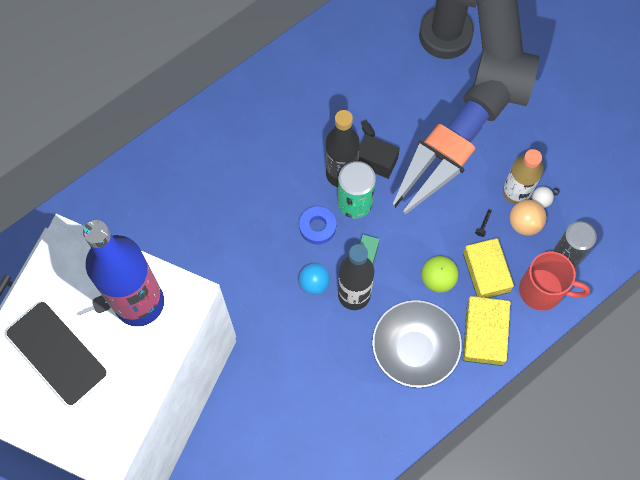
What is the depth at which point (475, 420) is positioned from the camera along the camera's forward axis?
251.7 cm

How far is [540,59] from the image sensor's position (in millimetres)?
1970

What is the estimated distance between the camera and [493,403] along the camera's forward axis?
253.2 centimetres

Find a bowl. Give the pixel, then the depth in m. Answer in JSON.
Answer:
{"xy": [417, 343], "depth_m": 1.768}

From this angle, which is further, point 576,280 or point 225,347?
point 576,280

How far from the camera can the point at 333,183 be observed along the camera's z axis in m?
1.87

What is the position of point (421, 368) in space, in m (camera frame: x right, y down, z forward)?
(0.181, 0.229, 1.751)

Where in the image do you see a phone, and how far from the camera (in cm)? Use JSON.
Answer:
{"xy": [57, 354], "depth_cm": 143.8}

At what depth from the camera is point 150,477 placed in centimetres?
154.8

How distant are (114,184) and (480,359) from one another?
0.76 meters

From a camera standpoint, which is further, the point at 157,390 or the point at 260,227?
the point at 260,227

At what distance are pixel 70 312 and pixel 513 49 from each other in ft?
2.58

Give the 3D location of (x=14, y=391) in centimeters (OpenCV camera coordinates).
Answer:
(-44.3, 22.0, 142.8)

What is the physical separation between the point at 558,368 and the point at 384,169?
98.8 centimetres

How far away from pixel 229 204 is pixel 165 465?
509mm

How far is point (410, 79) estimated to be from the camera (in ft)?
6.42

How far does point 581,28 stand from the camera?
199.4 cm

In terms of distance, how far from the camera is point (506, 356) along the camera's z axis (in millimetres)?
1726

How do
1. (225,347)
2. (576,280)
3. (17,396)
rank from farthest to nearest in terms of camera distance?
1. (576,280)
2. (225,347)
3. (17,396)
